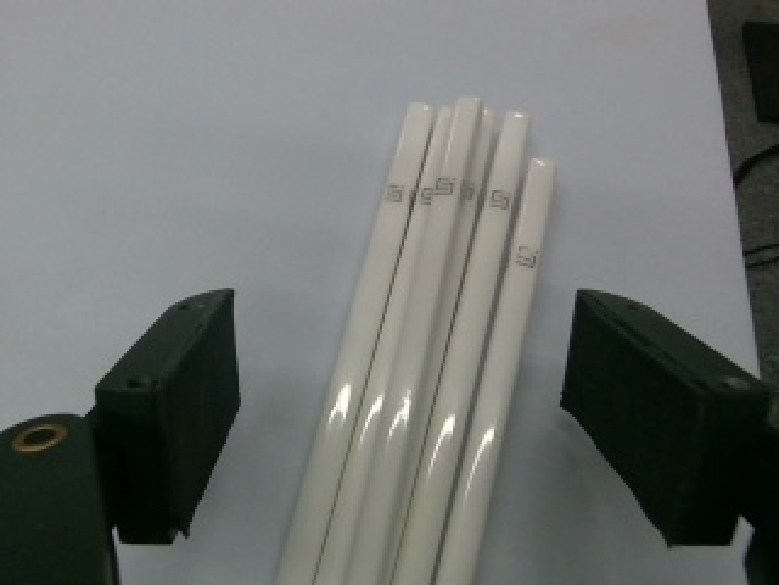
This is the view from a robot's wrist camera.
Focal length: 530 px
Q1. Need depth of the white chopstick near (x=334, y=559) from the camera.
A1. Approximately 9.3 centimeters.

